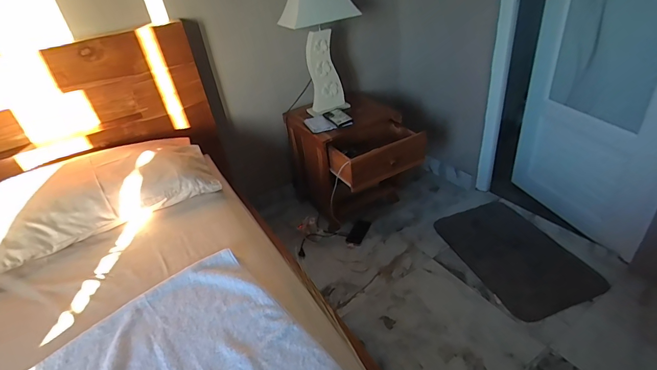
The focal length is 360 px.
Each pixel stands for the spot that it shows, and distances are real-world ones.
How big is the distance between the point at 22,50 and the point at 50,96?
0.590 feet

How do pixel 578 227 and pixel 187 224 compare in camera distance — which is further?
pixel 578 227

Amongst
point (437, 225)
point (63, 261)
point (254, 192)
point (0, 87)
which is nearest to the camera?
point (63, 261)

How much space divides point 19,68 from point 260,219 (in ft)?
3.161

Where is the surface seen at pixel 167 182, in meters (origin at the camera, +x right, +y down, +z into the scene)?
(-0.516, -0.009, 1.149)

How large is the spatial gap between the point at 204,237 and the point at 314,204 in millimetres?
918

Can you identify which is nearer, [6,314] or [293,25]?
[6,314]

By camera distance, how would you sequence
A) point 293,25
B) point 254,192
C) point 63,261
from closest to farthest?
point 63,261 < point 293,25 < point 254,192

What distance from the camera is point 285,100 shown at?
1.746m

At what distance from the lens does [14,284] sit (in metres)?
0.961

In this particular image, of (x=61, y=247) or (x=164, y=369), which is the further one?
(x=61, y=247)

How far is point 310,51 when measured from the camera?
1.603 metres

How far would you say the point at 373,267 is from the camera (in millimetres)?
1581

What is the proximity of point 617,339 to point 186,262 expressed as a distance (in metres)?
1.307

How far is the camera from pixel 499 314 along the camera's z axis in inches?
50.17

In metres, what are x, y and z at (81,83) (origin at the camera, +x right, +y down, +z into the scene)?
(-0.879, -0.363, 1.272)

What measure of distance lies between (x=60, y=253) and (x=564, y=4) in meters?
2.294

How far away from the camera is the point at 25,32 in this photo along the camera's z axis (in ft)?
4.114

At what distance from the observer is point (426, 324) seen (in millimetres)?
1263

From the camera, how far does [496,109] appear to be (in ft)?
5.931

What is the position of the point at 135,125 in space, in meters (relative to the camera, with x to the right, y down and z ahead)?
(-0.754, -0.231, 1.397)

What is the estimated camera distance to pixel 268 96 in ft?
5.705

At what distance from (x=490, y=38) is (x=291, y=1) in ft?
3.044
